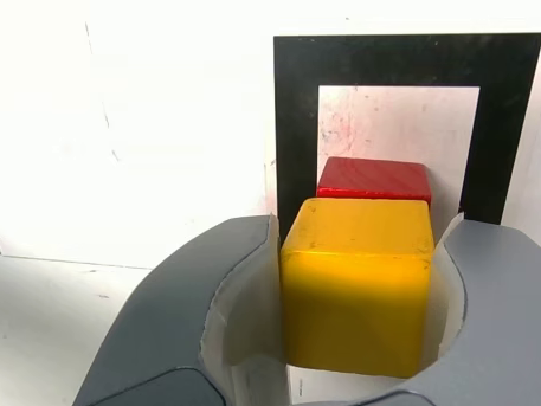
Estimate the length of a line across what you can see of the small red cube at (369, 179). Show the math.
Physical size ≈ 3.9 cm
Opposite edges: (321, 176), (428, 183)
Size in pixels = √((428 − 321)² + (183 − 176)²) = 107 px
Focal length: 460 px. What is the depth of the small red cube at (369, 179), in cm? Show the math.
Depth = focal length × physical size / size in pixels = 460 × 3.9 / 107 = 16.8 cm
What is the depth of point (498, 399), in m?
0.061
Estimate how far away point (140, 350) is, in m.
0.080
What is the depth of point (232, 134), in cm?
20.2
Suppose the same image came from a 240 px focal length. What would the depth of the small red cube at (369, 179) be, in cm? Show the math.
Depth = focal length × physical size / size in pixels = 240 × 3.9 / 107 = 8.7 cm
